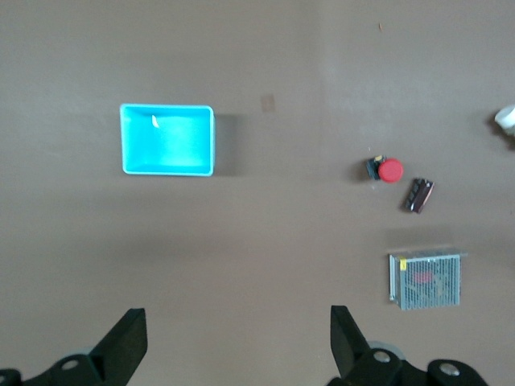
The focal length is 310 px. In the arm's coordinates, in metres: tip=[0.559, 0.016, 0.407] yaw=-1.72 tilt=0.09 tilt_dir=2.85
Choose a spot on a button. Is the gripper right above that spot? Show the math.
Button: pixel (388, 169)
Going straight down, the gripper lands at: (257, 190)
Offset right in the image ≈ 0.209 m
Offset up in the image ≈ 0.041 m
Image right, in the arm's axes = (cos(yaw), sin(yaw)) = (cos(-1.72), sin(-1.72)) = (-0.149, -0.989)
Image up, in the arm's axes = (-sin(yaw), cos(yaw)) = (0.989, -0.149)
Move = offset right * image right + offset up * image up = 0.209 * (-0.149, -0.989) + 0.041 * (0.989, -0.149) = (0.009, -0.213) m
New position = tip + move = (0.559, 0.016) + (0.009, -0.213) = (0.568, -0.197) m
Distance to move = sqrt(0.009^2 + (-0.213)^2) = 0.213 m
Lined up (within 0.02 m)? 0.213 >= 0.02, so no
